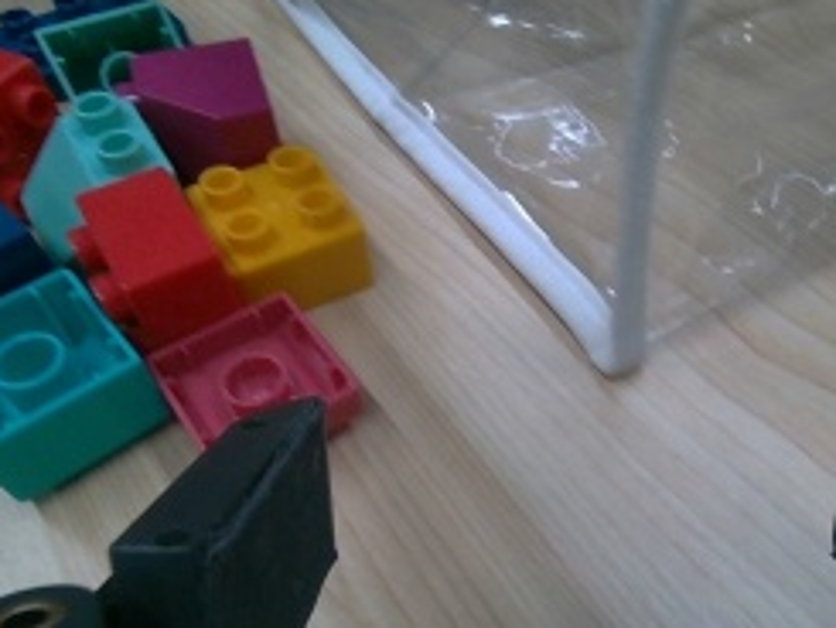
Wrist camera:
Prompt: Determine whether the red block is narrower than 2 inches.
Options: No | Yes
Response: Yes

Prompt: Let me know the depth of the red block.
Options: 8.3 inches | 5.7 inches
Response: 5.7 inches

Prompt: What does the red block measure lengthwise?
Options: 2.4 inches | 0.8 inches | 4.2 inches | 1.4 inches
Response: 1.4 inches

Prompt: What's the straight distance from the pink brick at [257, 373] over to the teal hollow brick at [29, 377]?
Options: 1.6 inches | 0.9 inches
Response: 1.6 inches

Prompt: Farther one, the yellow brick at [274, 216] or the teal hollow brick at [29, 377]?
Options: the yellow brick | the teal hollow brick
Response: the yellow brick

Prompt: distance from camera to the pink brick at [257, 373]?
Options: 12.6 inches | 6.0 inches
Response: 6.0 inches

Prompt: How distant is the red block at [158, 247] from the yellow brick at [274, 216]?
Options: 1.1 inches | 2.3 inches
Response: 1.1 inches

